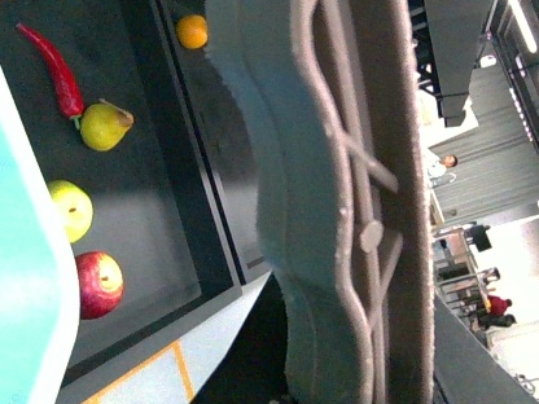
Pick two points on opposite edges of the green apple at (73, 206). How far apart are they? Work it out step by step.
Actual size ≈ 6.9 cm
Edge pixels: (63, 180), (85, 233)
Size in the image = sqrt((85 - 63)^2 + (233 - 180)^2) = 57 px
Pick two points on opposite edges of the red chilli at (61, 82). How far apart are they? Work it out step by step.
Actual size ≈ 13.9 cm
Edge pixels: (33, 28), (79, 117)
Size in the image = sqrt((79 - 33)^2 + (117 - 28)^2) = 100 px
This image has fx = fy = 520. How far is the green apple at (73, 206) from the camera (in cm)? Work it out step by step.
Depth = focal length * actual size / size in the image = 520 * 6.9 / 57 = 62.9 cm
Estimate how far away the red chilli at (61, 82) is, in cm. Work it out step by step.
Depth = focal length * actual size / size in the image = 520 * 13.9 / 100 = 72.3 cm
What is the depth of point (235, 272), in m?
0.944
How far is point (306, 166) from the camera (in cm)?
6.4
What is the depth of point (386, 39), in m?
0.064
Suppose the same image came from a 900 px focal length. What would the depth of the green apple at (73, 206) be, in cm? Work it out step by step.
Depth = focal length * actual size / size in the image = 900 * 6.9 / 57 = 108.9 cm
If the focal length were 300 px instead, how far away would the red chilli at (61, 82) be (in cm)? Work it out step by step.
Depth = focal length * actual size / size in the image = 300 * 13.9 / 100 = 41.7 cm
